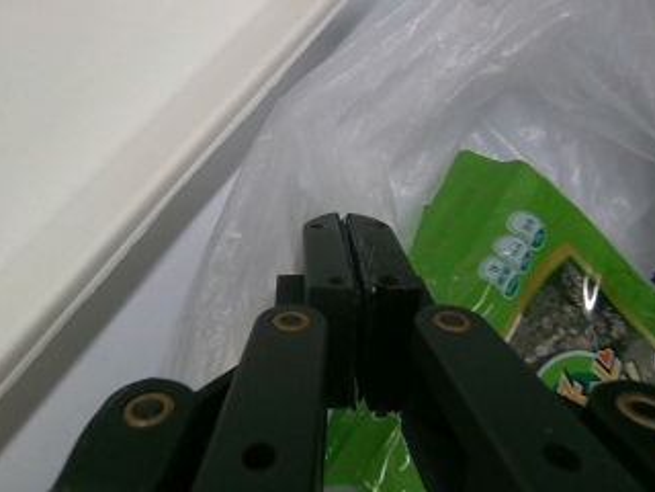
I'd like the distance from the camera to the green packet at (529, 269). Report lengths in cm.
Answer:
12.9cm
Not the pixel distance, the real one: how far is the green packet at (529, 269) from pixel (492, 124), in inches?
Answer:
2.5in
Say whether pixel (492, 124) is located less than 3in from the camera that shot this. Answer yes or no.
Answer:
no
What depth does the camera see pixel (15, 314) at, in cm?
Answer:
10.0cm
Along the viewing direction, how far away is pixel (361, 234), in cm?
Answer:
9.7cm
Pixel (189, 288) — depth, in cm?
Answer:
10.6cm
